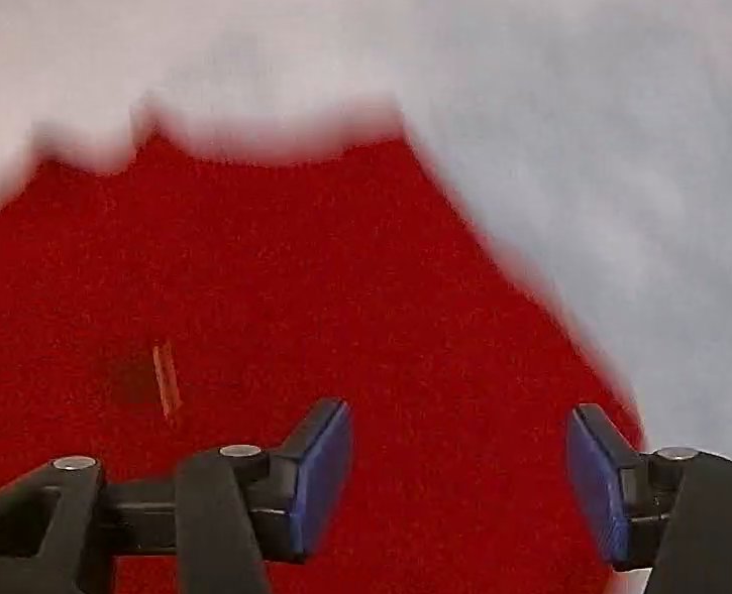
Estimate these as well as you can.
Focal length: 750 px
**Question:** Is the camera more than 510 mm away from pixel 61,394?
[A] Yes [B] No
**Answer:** [B] No

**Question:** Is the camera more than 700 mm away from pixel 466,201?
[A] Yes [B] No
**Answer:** [B] No

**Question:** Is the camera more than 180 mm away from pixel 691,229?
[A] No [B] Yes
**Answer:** [B] Yes

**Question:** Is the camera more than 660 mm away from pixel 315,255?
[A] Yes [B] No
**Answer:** [B] No

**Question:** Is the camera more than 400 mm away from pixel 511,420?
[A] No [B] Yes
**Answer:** [A] No

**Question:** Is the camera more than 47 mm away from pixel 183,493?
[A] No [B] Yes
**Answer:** [B] Yes

